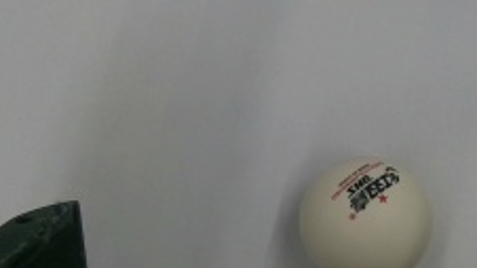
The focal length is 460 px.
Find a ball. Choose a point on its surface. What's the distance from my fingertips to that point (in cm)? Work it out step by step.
Where the fingertips would meet: pixel (309, 218), depth ~ 11.4 cm
Ball: pixel (366, 222), depth ~ 12.6 cm
Ahead = object depth - fingertip depth = 12.6 - 11.4 = 1.2 cm
Right of the fingertips ~ 1.7 cm
Down from the fingertips ~ 0.2 cm
Distance = sqrt(ahead**2 + right**2 + down**2) = sqrt(1.2**2 + 1.7**2 + 0.2**2) = 2.1 cm
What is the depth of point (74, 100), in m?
0.192
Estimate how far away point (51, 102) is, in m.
0.193
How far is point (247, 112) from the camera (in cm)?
17.9
